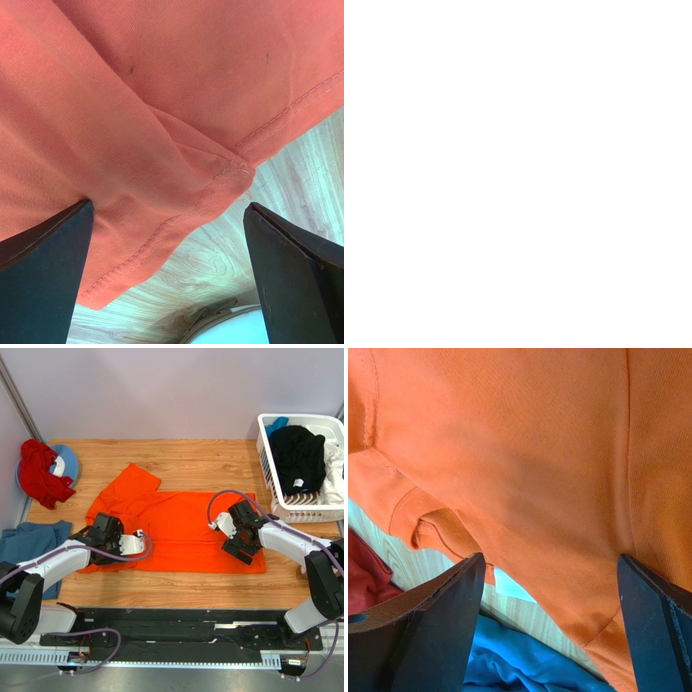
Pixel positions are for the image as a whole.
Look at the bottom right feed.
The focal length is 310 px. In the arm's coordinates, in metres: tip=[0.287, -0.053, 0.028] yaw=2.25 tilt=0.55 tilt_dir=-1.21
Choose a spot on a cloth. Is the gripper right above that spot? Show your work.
Cloth: at (551, 492)
Going straight down, the gripper lands at: (561, 549)
Error right in the image ≈ -0.008 m
Error up in the image ≈ 0.030 m
Image right, in the arm's axes = (cos(yaw), sin(yaw)) = (cos(2.25), sin(2.25)) = (-0.628, 0.778)
Image up, in the arm's axes = (-sin(yaw), cos(yaw)) = (-0.778, -0.628)
Move = error right × image right + error up × image up = -0.008 × (-0.628, 0.778) + 0.030 × (-0.778, -0.628) = (-0.018, -0.025) m
Target = tip + move = (0.287, -0.053) + (-0.018, -0.025) = (0.269, -0.078) m
Length of the move = √((-0.018)² + (-0.025)²) = 0.031 m
Lined up (within 0.02 m)? 0.031 ≥ 0.02, so no
